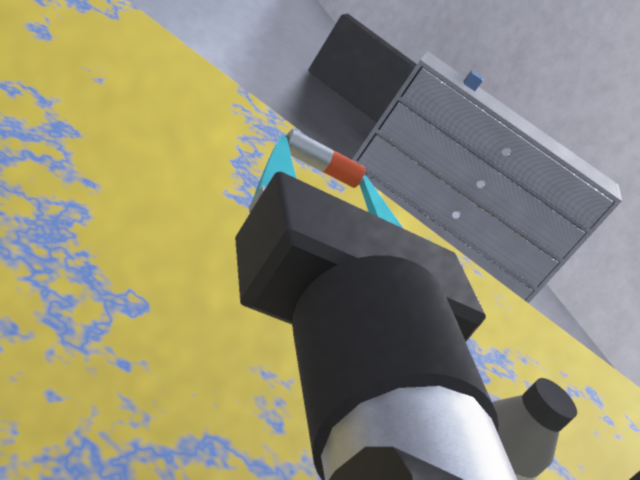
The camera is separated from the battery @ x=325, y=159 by 45.7 cm.
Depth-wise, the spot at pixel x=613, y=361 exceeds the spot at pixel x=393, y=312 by 284.3 cm.
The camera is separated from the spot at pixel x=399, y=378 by 26.2 cm.
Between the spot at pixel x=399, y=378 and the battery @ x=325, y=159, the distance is 21.7 cm.
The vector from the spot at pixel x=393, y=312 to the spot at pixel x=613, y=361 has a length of 309.6 cm.
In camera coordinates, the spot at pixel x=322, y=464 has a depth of 27.6 cm.
